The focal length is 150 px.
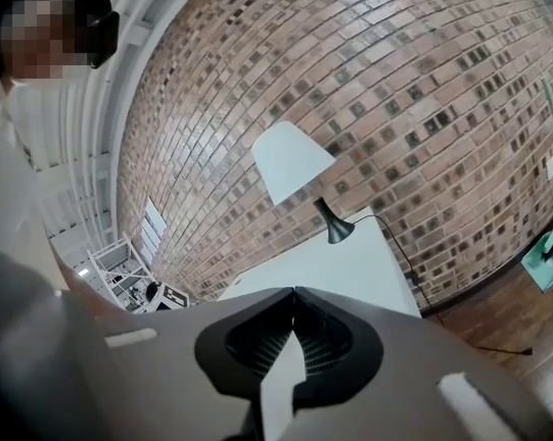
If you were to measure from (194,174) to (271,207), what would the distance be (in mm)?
481

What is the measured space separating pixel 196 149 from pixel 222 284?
0.915m

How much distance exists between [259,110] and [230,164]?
26.2cm

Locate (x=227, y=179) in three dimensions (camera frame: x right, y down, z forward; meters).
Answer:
(-0.231, -0.191, 0.695)

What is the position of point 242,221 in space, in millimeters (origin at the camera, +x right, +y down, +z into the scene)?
(-166, 3, 755)

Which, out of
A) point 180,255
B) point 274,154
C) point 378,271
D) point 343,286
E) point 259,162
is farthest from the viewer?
point 180,255

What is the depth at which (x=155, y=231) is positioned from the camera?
1268 mm

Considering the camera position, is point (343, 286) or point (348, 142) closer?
point (343, 286)

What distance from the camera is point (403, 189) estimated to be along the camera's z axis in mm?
415

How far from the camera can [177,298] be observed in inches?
10.03

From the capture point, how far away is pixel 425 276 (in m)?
0.479

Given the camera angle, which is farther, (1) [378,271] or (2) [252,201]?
(2) [252,201]

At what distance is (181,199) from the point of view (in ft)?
2.977

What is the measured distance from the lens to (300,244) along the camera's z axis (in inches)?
25.94

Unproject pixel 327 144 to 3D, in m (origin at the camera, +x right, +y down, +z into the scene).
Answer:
(0.170, -0.258, 0.468)

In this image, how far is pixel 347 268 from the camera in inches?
11.88

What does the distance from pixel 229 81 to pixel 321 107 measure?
42.0cm

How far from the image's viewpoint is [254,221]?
72.5cm

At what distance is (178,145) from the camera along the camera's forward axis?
754 millimetres

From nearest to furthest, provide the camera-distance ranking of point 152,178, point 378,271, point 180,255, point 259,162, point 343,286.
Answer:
point 378,271 → point 343,286 → point 259,162 → point 152,178 → point 180,255

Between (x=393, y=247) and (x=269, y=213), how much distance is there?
0.530 meters

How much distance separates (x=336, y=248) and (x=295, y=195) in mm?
271

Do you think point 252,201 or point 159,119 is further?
point 159,119
